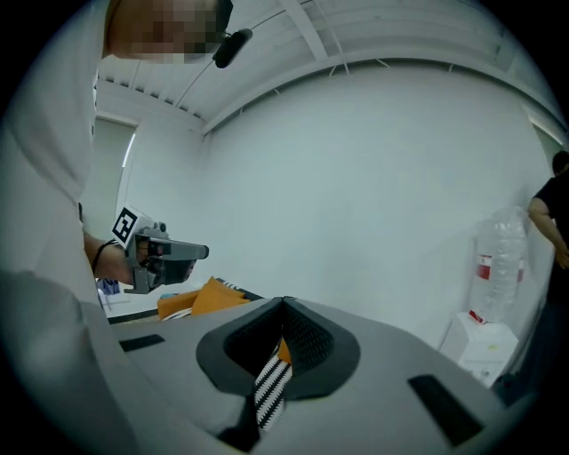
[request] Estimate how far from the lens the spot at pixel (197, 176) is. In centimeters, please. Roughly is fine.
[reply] 162 cm
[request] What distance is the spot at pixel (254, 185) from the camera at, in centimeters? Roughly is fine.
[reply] 118 cm
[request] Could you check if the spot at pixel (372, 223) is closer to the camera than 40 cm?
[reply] No
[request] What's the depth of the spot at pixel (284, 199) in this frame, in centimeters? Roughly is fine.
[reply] 101 cm
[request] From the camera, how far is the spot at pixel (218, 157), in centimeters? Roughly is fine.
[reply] 155 cm
